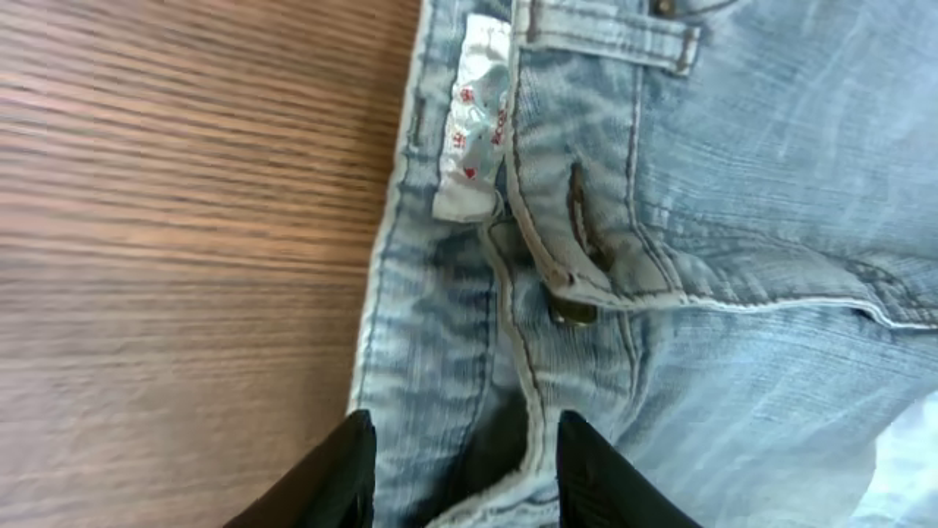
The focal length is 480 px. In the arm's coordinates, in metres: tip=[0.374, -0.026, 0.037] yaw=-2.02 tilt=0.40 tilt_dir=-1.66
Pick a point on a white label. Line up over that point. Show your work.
White label: at (478, 125)
Going straight down, the gripper lands at: (414, 348)
Error right in the picture ≈ 0.019 m
Error up in the picture ≈ 0.058 m
Picture right, in the arm's axes = (cos(yaw), sin(yaw)) = (cos(-2.02), sin(-2.02)) = (-0.434, -0.901)
Picture up, in the arm's axes = (-sin(yaw), cos(yaw)) = (0.901, -0.434)
Move = error right × picture right + error up × picture up = 0.019 × (-0.434, -0.901) + 0.058 × (0.901, -0.434) = (0.044, -0.042) m
Target = tip + move = (0.374, -0.026) + (0.044, -0.042) = (0.418, -0.068) m
Distance to move = √(0.044² + (-0.042)²) = 0.061 m
Lined up already (within 0.02 m)? 0.061 ≥ 0.02, so no
